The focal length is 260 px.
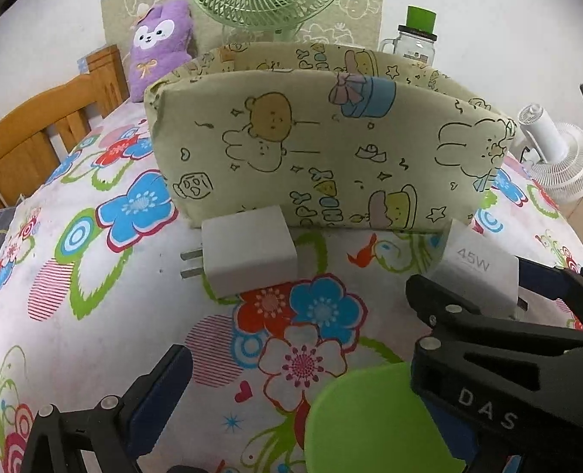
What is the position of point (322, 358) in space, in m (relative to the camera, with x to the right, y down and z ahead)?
(0.014, 0.057, 0.114)

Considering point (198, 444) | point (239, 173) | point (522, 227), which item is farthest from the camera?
point (522, 227)

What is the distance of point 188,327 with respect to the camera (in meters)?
0.124

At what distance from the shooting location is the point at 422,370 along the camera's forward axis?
0.065 meters

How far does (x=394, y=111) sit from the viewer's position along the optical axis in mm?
101

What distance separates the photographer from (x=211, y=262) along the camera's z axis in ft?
0.397

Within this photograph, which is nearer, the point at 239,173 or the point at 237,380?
the point at 237,380

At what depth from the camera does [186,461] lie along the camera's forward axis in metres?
0.078

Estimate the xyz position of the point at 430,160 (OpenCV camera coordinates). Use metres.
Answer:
(0.071, -0.041, 0.119)

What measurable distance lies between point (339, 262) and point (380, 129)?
0.079 m

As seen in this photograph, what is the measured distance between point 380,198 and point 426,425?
0.120 meters

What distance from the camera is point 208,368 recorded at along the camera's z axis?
11.0 centimetres

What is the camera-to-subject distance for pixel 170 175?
13.1 cm

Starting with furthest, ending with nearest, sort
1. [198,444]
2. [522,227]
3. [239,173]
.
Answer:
[522,227]
[239,173]
[198,444]

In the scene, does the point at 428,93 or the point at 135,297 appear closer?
the point at 428,93

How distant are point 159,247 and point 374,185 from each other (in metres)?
0.138

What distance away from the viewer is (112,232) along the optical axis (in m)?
0.172

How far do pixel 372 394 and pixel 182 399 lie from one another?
0.088 metres

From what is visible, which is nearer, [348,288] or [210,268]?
[210,268]

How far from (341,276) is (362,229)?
40mm

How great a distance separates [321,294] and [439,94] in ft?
0.391

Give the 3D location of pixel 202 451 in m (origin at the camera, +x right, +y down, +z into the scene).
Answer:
(-0.041, 0.093, 0.082)

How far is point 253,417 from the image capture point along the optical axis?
0.312 feet
